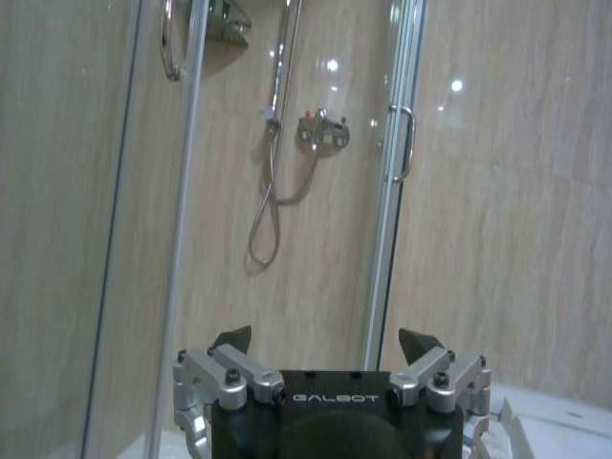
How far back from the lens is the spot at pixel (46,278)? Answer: Roughly 28.0 inches.
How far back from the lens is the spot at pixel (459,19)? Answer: Roughly 49.9 inches.
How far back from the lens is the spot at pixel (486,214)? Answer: Roughly 48.3 inches.
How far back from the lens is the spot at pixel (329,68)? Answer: Roughly 51.1 inches.
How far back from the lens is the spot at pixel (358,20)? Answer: Roughly 51.2 inches.
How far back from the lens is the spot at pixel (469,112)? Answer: Roughly 49.4 inches.
